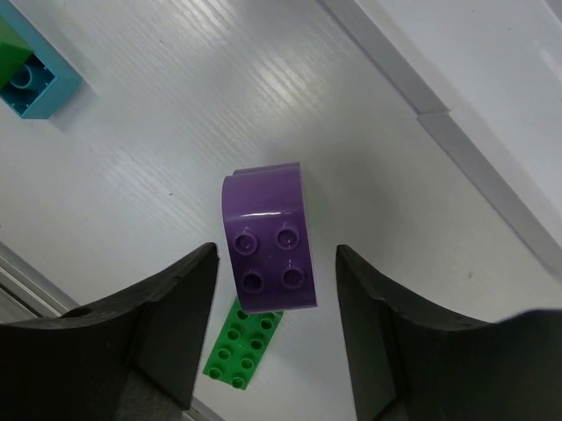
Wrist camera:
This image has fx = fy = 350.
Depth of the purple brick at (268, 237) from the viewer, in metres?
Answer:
0.132 metres
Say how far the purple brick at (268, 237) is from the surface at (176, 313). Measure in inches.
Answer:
1.8 inches
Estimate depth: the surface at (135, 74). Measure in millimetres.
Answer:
192 millimetres
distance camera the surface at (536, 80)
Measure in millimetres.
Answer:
182 millimetres
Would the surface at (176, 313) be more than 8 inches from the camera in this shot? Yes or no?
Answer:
No
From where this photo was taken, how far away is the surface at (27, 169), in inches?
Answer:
8.2 inches
